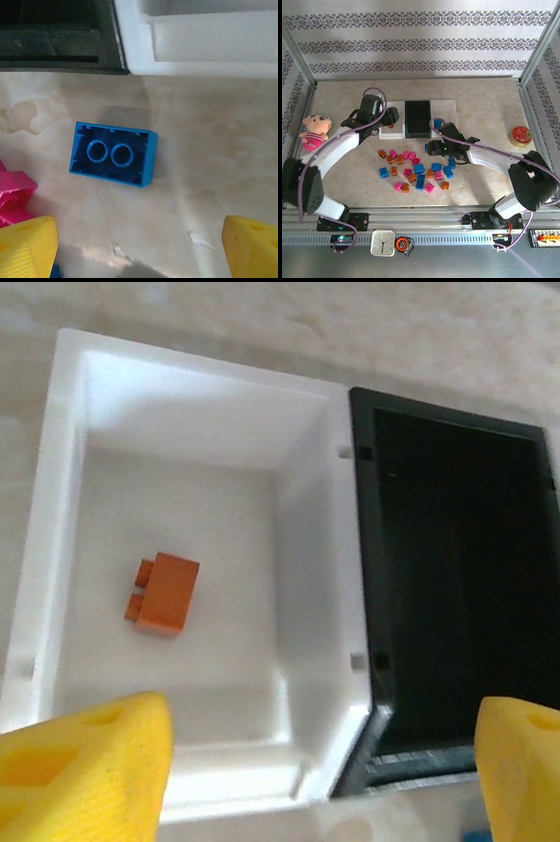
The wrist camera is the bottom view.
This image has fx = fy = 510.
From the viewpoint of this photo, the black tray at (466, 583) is 31 centimetres away.
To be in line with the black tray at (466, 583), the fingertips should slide 9 centimetres right.
